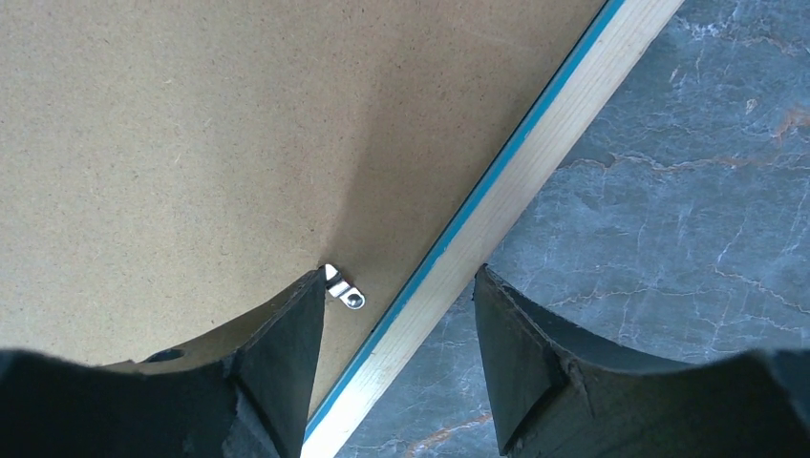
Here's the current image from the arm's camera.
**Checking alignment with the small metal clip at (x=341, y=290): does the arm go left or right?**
left

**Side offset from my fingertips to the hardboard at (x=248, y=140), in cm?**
4.9 centimeters left

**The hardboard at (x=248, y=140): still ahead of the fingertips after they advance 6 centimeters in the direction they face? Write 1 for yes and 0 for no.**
0

